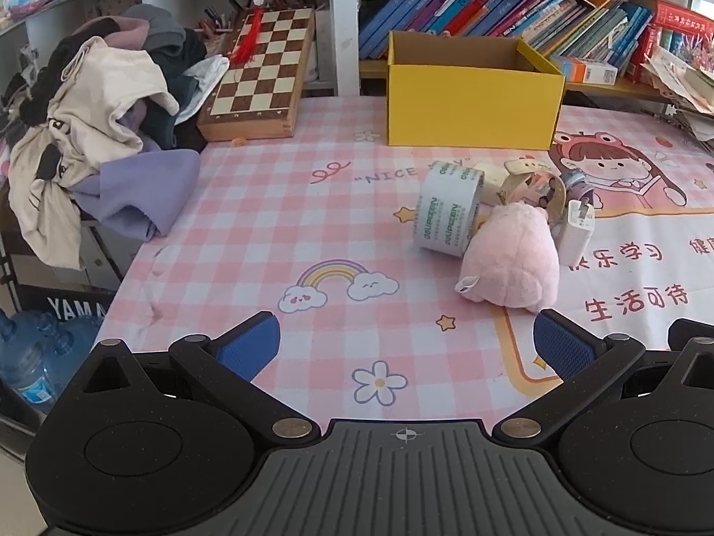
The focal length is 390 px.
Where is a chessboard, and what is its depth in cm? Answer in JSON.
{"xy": [254, 102], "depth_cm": 52.0}
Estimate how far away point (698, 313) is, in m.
0.311
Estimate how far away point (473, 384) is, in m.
0.268
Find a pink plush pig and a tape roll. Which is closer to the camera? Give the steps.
Pink plush pig: pixel (510, 260), depth ≈ 28.0 cm
Tape roll: pixel (449, 196), depth ≈ 32.3 cm
Depths: 28.0 < 32.3
Closer to the camera: pink plush pig
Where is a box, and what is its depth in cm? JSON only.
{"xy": [484, 93], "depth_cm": 48.2}
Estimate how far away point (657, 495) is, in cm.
3.8
